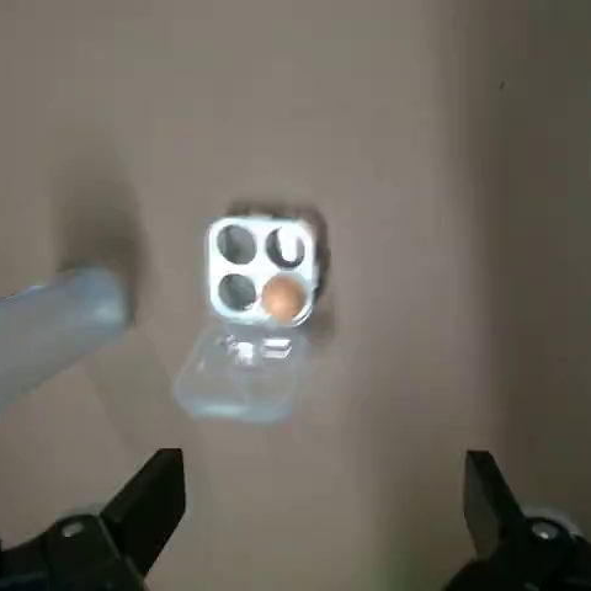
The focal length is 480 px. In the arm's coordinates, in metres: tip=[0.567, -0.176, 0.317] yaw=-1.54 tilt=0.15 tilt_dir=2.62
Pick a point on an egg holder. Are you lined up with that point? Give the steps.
Egg holder: pixel (250, 249)
Going straight down, the gripper lands at: (376, 268)
Gap right in the image ≈ -0.124 m
Gap up in the image ≈ 0.021 m
Image right, in the arm's axes = (cos(yaw), sin(yaw)) = (cos(-1.54), sin(-1.54)) = (0.031, -1.000)
Image up, in the arm's axes = (-sin(yaw), cos(yaw)) = (1.000, 0.031)
Move = gap right × image right + gap up × image up = -0.124 × (0.031, -1.000) + 0.021 × (1.000, 0.031) = (0.017, 0.125) m
New position = tip + move = (0.567, -0.176) + (0.017, 0.125) = (0.584, -0.051) m
Distance to move = √(0.017² + 0.125²) = 0.126 m
Lined up (within 0.02 m)? 0.126 ≥ 0.02, so no
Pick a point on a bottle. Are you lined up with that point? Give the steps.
Bottle: pixel (19, 339)
Going straight down, the gripper lands at: (376, 268)
Gap right in the image ≈ -0.280 m
Gap up in the image ≈ -0.033 m
Image right, in the arm's axes = (cos(yaw), sin(yaw)) = (cos(-1.54), sin(-1.54)) = (0.031, -1.000)
Image up, in the arm's axes = (-sin(yaw), cos(yaw)) = (1.000, 0.031)
Move = gap right × image right + gap up × image up = -0.280 × (0.031, -1.000) + (-0.033) × (1.000, 0.031) = (-0.042, 0.279) m
New position = tip + move = (0.567, -0.176) + (-0.042, 0.279) = (0.525, 0.103) m
Distance to move = √((-0.042)² + 0.279²) = 0.282 m
Lined up (within 0.02 m)? 0.282 ≥ 0.02, so no
